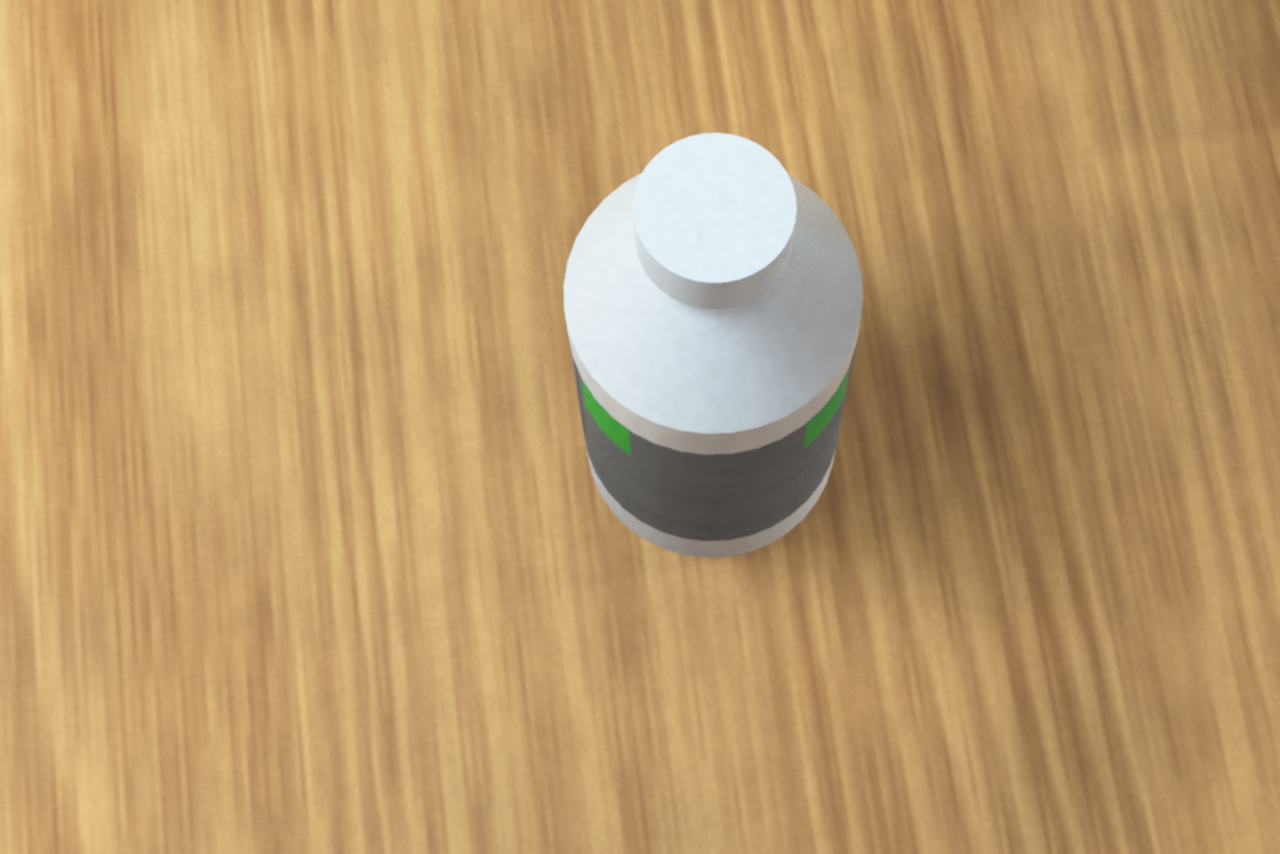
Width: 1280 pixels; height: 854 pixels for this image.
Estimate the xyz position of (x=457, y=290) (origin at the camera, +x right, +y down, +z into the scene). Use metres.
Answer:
(-0.045, -0.034, 0.536)

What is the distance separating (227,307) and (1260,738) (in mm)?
269

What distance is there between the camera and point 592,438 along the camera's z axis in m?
0.477

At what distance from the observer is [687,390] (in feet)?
1.372

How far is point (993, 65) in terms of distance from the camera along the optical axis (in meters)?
0.552

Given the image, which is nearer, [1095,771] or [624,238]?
[624,238]

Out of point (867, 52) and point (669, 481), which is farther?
point (867, 52)

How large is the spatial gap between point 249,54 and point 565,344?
4.57 inches

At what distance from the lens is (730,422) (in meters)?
0.422

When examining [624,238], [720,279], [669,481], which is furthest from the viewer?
[669,481]

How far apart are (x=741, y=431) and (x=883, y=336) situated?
0.376 ft

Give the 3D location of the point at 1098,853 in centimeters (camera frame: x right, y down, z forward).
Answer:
(10.4, 9.7, 48.8)

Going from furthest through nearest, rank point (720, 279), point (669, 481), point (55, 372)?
1. point (55, 372)
2. point (669, 481)
3. point (720, 279)

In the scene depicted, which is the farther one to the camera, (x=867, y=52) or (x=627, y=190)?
(x=867, y=52)

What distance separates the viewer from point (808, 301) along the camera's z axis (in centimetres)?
41.6

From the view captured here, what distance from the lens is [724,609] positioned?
50.9 cm

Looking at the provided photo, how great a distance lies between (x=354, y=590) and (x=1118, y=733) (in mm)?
182

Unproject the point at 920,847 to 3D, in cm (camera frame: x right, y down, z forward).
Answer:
(6.4, 9.6, 49.0)

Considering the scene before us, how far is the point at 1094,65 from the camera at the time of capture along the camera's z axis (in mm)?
552

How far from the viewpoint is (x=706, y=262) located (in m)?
0.391

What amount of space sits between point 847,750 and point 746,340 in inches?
5.06

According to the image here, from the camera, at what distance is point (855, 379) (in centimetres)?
52.6
